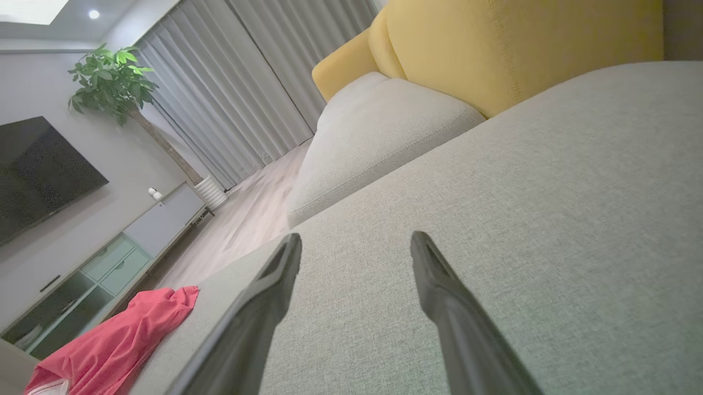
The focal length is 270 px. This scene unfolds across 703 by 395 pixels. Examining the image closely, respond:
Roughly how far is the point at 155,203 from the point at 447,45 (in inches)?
109.04

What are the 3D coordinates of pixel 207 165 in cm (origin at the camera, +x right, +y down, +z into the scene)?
(-210.4, -78.8, 393.5)

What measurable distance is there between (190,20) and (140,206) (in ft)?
7.366

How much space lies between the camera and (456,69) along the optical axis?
687 millimetres

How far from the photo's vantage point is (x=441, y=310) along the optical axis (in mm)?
80

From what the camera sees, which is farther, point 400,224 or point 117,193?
point 117,193

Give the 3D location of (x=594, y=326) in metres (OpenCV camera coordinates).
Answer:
(0.138, 0.061, 0.148)

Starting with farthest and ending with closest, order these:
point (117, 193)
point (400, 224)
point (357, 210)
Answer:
point (117, 193)
point (357, 210)
point (400, 224)

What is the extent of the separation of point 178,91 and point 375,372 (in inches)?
169.91

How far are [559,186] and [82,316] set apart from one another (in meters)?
2.630

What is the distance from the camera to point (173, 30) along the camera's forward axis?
10.201 feet

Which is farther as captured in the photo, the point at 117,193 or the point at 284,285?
the point at 117,193

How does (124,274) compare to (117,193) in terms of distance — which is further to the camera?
(117,193)

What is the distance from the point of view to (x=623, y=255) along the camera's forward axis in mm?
165

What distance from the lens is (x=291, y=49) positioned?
3.292 m

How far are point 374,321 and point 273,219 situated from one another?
1.748m

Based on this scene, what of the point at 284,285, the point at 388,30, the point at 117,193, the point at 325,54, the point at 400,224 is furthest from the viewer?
the point at 325,54

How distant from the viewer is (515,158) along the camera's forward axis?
29.1 centimetres

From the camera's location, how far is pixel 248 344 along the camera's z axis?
66mm

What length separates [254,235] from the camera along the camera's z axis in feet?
6.048

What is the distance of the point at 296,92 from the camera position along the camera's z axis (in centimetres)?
353.3

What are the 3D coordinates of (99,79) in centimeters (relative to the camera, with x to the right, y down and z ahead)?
(-255.1, -141.3, 261.8)

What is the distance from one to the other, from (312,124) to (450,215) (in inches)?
147.76
